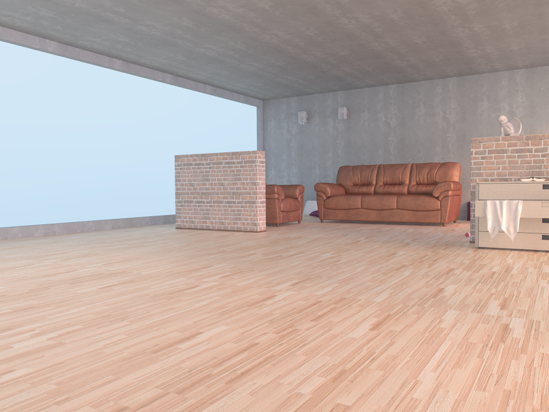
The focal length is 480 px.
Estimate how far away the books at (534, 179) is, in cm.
426.3
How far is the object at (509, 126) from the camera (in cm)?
467.7
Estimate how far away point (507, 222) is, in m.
4.005
